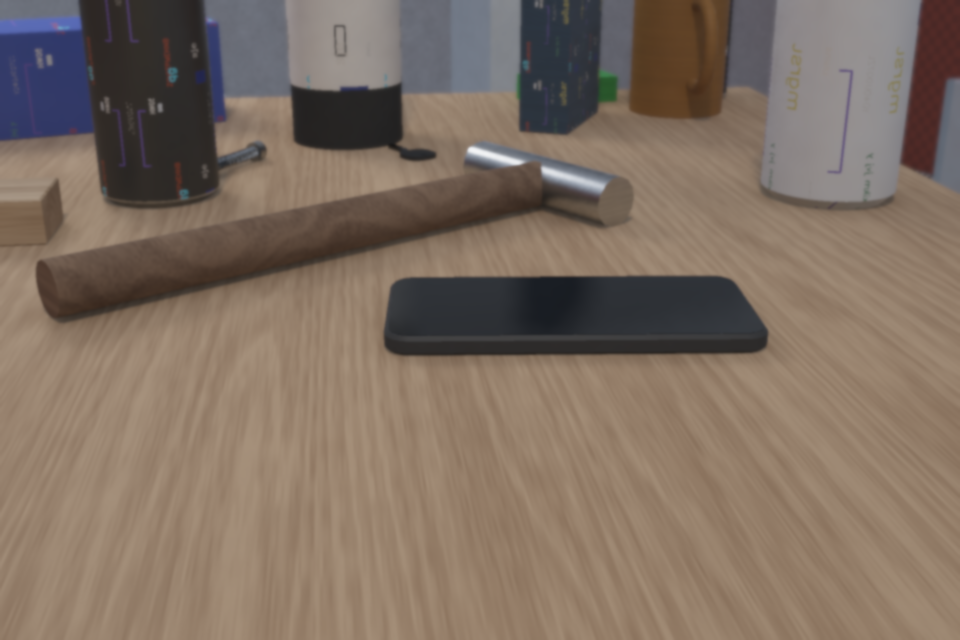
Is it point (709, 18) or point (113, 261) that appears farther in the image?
point (709, 18)

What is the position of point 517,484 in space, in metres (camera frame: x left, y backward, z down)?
(-0.011, -0.354, 0.050)

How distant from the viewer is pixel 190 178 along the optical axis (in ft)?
2.10

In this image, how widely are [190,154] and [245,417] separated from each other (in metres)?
0.28

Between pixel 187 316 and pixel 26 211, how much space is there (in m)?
0.14

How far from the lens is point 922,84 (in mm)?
4300

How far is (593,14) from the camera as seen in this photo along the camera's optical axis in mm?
849

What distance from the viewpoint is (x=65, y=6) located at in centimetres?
319.0

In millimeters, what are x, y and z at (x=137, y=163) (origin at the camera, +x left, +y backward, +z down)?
(185, -629, -85)

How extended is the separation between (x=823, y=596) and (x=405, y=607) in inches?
4.23

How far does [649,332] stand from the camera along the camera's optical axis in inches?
17.65

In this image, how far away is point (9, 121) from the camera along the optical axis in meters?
0.80

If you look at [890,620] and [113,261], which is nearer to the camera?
[890,620]

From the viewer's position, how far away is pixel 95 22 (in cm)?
60.7

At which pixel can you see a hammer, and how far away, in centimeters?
(330, 228), 54.7 centimeters

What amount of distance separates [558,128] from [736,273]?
0.31m

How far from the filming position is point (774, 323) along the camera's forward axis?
480 millimetres

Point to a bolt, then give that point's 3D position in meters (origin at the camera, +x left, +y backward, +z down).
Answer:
[244, 155], at (0.148, -0.731, -0.103)

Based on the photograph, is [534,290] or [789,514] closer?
[789,514]
